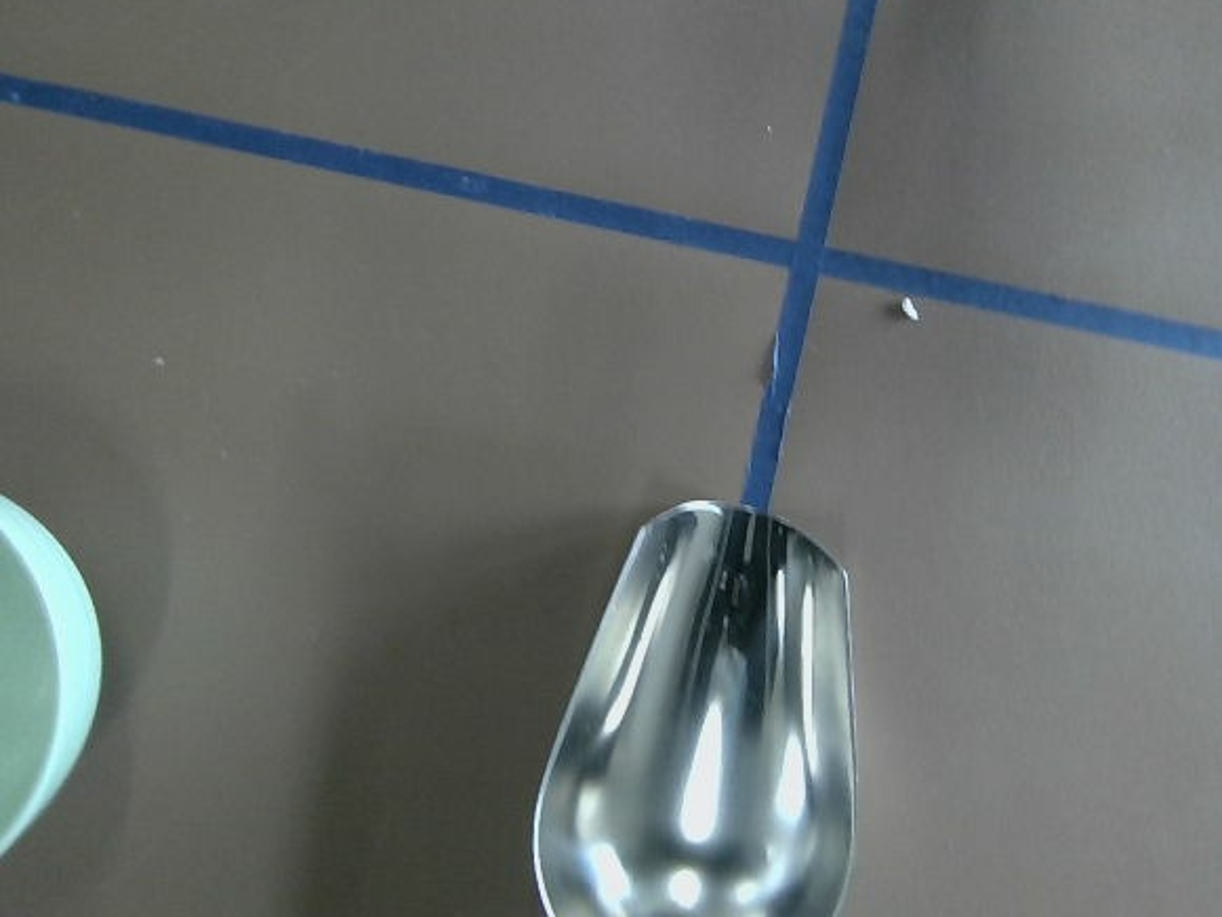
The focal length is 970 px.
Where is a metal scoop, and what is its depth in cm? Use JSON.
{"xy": [699, 781], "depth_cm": 31.1}
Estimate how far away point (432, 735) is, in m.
0.336
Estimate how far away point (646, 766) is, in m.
0.309
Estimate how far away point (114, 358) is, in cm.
34.3
